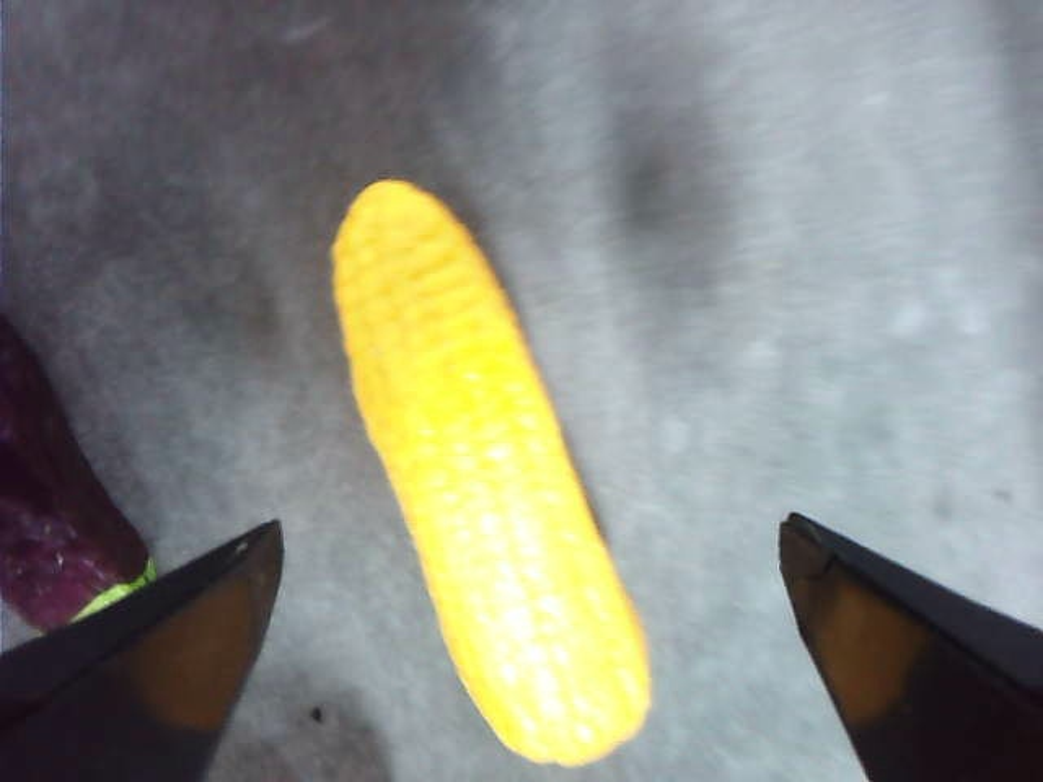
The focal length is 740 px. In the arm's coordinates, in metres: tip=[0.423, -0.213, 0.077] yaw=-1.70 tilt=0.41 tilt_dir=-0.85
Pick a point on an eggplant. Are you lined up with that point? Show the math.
Eggplant: pixel (74, 554)
Spot straight below the gripper: (503, 515)
Gap right in the image ≈ -0.082 m
Gap up in the image ≈ -0.005 m
Image right, in the arm's axes = (cos(yaw), sin(yaw)) = (cos(-1.70), sin(-1.70)) = (-0.129, -0.992)
Image up, in the arm's axes = (-sin(yaw), cos(yaw)) = (0.992, -0.129)
Move = gap right × image right + gap up × image up = -0.082 × (-0.129, -0.992) + (-0.005) × (0.992, -0.129) = (0.006, 0.082) m
Goal = tip + move = (0.423, -0.213) + (0.006, 0.082) = (0.429, -0.131) m
Distance to move = √(0.006² + 0.082²) = 0.082 m
Lined up (within 0.02 m)? 0.082 ≥ 0.02, so no
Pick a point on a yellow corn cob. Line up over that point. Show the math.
Yellow corn cob: pixel (541, 628)
Spot straight below the gripper: (503, 515)
Gap right in the image ≈ 0.007 m
Gap up in the image ≈ -0.024 m
Image right, in the arm's axes = (cos(yaw), sin(yaw)) = (cos(-1.70), sin(-1.70)) = (-0.129, -0.992)
Image up, in the arm's axes = (-sin(yaw), cos(yaw)) = (0.992, -0.129)
Move = gap right × image right + gap up × image up = 0.007 × (-0.129, -0.992) + (-0.024) × (0.992, -0.129) = (-0.025, -0.004) m
Goal = tip + move = (0.423, -0.213) + (-0.025, -0.004) = (0.398, -0.217) m
Distance to move = √((-0.025)² + (-0.004)²) = 0.025 m
Lined up already (within 0.02 m)? 0.025 ≥ 0.02, so no
